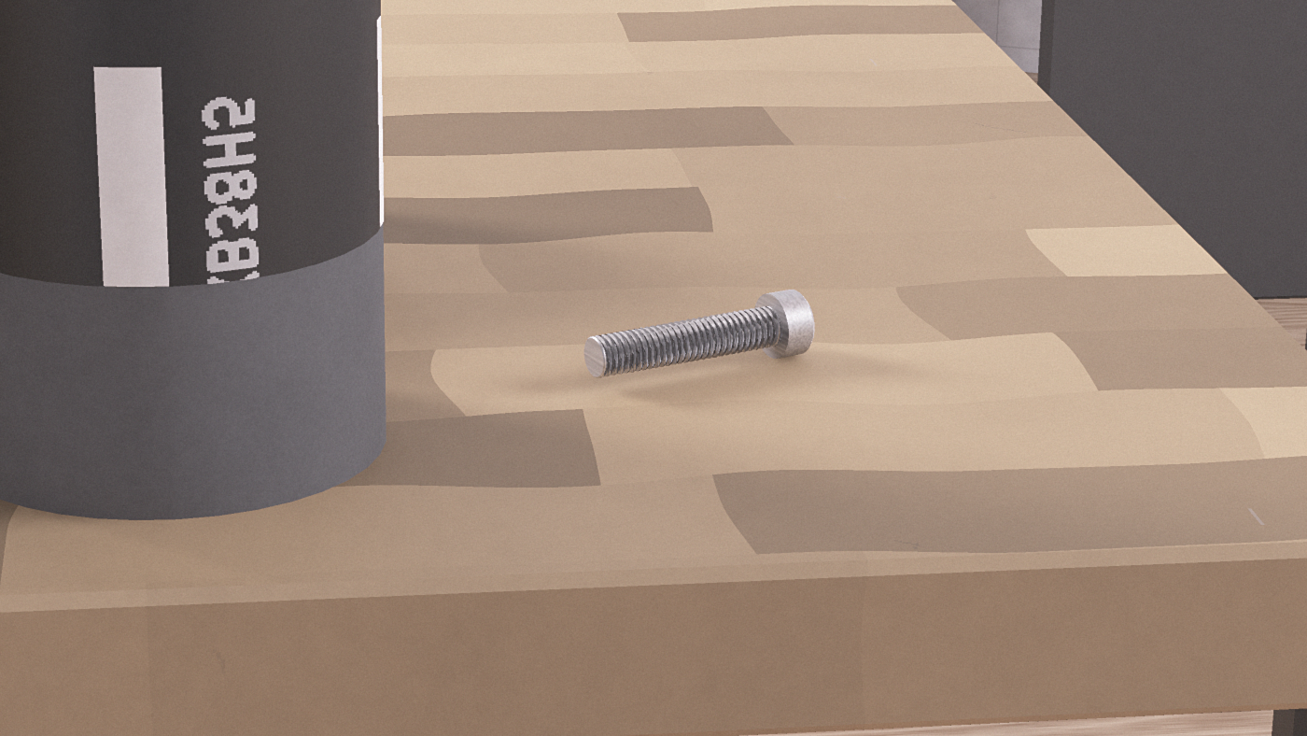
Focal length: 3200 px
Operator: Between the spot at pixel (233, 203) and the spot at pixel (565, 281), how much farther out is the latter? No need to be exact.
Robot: ~137 mm
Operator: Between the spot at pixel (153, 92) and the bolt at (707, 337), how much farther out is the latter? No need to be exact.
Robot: ~92 mm
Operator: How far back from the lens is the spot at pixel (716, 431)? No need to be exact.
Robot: ~566 mm
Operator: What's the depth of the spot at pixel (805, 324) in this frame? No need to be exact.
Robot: ~598 mm
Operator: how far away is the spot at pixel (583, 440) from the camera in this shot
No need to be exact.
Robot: ~560 mm
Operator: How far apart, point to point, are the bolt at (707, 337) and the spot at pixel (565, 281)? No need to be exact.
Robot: ~63 mm
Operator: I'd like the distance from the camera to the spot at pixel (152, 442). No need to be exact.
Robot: ~518 mm
